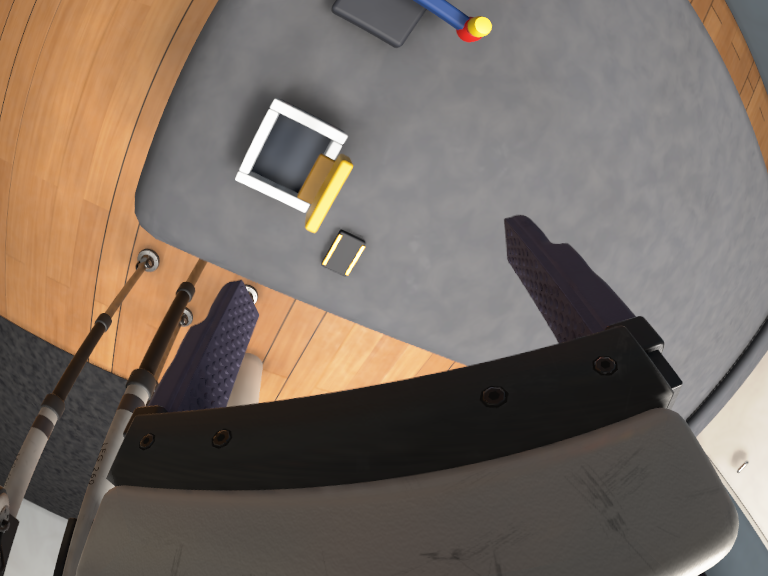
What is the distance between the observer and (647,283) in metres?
0.636

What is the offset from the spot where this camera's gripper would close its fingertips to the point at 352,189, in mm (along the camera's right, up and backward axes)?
(-35, 115, -303)

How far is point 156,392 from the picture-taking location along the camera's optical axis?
99 millimetres

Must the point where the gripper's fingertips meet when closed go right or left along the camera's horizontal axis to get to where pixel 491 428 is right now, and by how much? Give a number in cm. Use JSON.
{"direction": "right", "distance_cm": 2.1}

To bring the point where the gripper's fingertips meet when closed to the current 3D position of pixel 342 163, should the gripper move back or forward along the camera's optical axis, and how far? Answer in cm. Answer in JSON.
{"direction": "forward", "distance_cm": 15.1}

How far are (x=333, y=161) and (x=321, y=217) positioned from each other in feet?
0.207

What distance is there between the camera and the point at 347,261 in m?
0.492

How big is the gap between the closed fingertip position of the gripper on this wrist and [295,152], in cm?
30.3

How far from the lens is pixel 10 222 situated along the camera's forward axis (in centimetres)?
103.2

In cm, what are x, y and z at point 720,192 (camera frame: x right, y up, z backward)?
(72.9, 20.7, -55.8)

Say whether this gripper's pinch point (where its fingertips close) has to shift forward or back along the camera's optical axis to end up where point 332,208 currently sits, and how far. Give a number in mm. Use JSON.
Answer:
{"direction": "forward", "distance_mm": 311}

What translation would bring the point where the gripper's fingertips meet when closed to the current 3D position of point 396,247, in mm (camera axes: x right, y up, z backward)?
(21, 47, -354)

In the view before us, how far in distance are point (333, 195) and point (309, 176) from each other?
0.051 m

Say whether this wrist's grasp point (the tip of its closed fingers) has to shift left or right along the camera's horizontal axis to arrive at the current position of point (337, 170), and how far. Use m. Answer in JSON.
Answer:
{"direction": "left", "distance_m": 0.035}

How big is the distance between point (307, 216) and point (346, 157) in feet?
0.215

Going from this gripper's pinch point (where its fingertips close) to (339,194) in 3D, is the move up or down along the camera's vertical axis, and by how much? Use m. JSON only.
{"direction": "up", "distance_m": 0.109}

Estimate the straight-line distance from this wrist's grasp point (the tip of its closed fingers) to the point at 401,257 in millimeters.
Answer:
366

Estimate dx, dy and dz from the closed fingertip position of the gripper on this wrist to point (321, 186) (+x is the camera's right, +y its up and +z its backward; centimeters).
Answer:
(-5.5, 8.8, -18.9)

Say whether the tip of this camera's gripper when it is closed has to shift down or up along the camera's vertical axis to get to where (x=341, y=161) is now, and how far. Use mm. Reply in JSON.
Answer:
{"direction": "up", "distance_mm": 99}

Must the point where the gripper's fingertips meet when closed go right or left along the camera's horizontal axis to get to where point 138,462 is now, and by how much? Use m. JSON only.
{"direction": "left", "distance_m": 0.047}
